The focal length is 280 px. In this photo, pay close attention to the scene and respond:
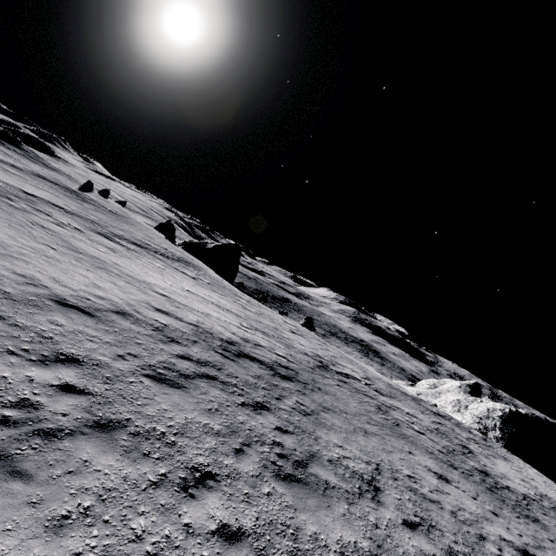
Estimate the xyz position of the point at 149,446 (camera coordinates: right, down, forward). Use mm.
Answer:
(-2514, 3297, 5453)

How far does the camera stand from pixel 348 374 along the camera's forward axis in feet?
69.4

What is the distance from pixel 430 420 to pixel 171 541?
2261 centimetres

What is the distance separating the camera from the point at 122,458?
4895mm

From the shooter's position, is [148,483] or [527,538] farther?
[527,538]

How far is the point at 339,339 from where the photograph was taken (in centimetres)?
7762

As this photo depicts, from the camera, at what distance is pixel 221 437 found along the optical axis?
6.84 metres

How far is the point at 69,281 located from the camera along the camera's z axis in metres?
10.5

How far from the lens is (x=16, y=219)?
1404 centimetres

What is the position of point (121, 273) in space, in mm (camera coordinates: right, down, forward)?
(-8426, -257, 14938)

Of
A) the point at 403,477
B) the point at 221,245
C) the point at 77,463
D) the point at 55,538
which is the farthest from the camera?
the point at 221,245

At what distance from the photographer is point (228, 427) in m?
7.34

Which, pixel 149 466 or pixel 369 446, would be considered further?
pixel 369 446

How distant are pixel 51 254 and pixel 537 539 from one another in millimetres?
23363

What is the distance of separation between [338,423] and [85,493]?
9.64 m

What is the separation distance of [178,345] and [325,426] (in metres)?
6.37

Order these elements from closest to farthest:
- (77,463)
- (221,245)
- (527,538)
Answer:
(77,463) → (527,538) → (221,245)

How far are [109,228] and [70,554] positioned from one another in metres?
27.1

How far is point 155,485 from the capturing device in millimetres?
4754

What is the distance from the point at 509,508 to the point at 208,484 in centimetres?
1551

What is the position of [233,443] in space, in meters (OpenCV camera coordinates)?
(-1.10, 4.08, 6.85)

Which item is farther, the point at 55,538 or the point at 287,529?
the point at 287,529

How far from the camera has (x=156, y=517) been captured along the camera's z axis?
4.29m
